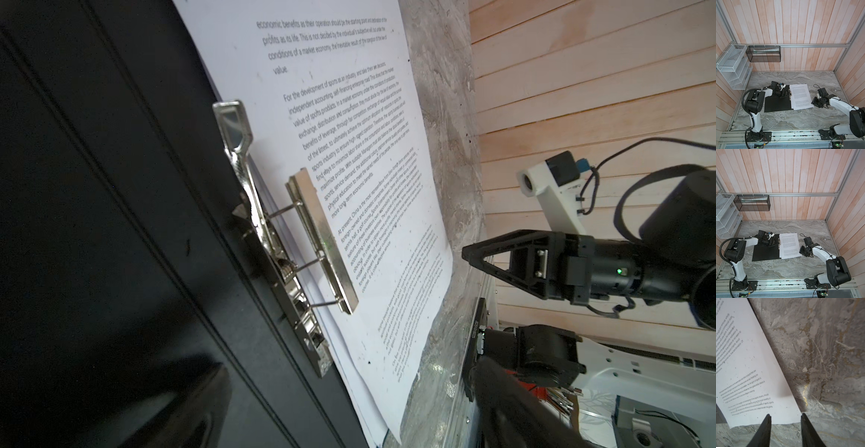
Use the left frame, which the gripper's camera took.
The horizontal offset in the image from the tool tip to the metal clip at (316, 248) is 0.5 inches left.
